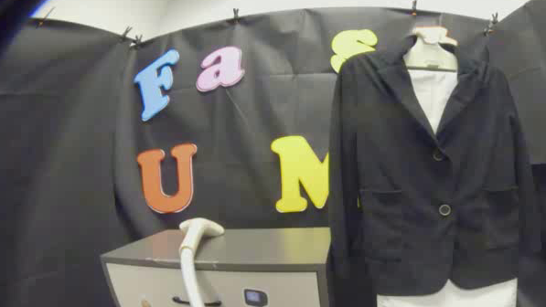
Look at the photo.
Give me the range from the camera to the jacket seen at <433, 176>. 54.0 centimetres
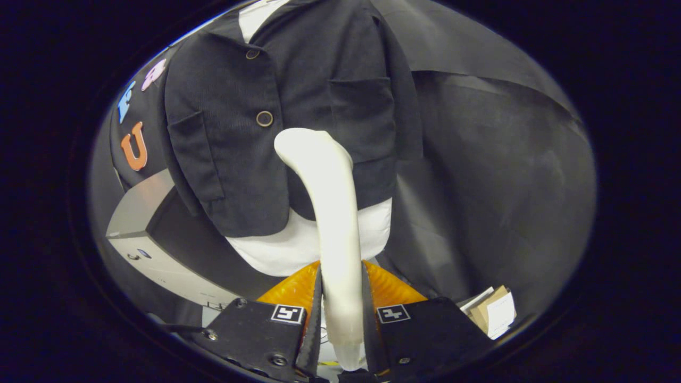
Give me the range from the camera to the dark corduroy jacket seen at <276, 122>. 19.0 centimetres
